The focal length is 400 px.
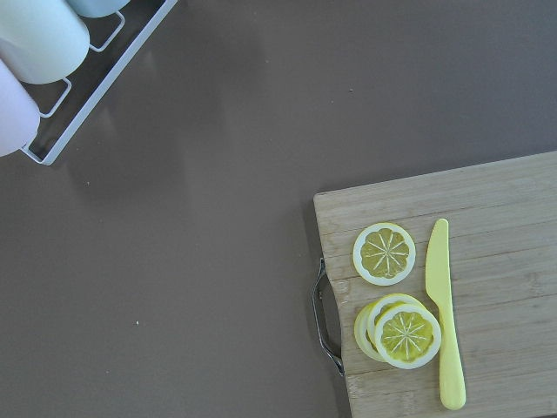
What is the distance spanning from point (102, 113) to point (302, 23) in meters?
0.228

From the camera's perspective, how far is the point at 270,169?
410mm

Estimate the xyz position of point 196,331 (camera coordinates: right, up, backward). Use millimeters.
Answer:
(-83, -120, -407)

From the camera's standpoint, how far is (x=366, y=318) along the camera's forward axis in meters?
0.370

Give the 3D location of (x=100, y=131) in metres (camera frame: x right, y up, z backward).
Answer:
(-0.187, 0.083, -0.424)

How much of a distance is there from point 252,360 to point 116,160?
0.247 m

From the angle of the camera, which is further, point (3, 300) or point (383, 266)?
point (3, 300)

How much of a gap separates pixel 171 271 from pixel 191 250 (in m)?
0.029

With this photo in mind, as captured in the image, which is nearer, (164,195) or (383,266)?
(383,266)

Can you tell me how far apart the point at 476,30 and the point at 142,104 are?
34.7 cm

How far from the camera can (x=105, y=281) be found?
0.416 m

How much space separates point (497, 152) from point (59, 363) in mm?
488

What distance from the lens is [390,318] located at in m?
0.362

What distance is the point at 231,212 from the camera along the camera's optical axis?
410 mm

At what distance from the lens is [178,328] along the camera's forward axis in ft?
1.339

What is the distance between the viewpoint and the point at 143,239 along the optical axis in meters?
0.415

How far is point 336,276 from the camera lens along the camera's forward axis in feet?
1.262

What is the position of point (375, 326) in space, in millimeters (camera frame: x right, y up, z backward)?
(87, -104, -365)

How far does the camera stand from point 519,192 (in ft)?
1.238

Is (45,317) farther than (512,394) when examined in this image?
Yes

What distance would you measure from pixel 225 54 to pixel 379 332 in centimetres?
31.2
